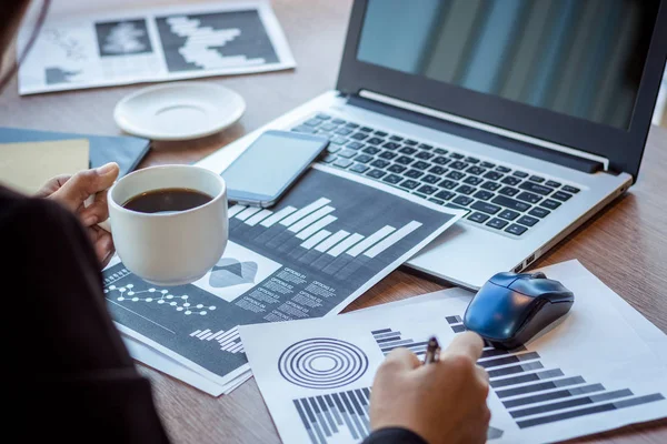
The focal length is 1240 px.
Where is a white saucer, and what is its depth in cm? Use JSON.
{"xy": [179, 111], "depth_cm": 122.4}
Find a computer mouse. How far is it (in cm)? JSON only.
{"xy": [516, 308], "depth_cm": 88.5}
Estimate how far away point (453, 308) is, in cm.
93.5
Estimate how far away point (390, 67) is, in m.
1.189
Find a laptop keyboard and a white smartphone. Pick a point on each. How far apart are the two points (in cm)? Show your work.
Laptop keyboard: at (441, 175), depth ≈ 108.6 cm
White smartphone: at (270, 167), depth ≈ 109.2 cm
Gap in the image plane ≈ 15.1 cm
Depth gap = 109.2 - 108.6 = 0.6 cm
Total distance = √(gap in the image plane² + depth gap²) = √(15.1² + 0.6²) = 15.1 cm
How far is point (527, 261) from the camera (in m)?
0.975
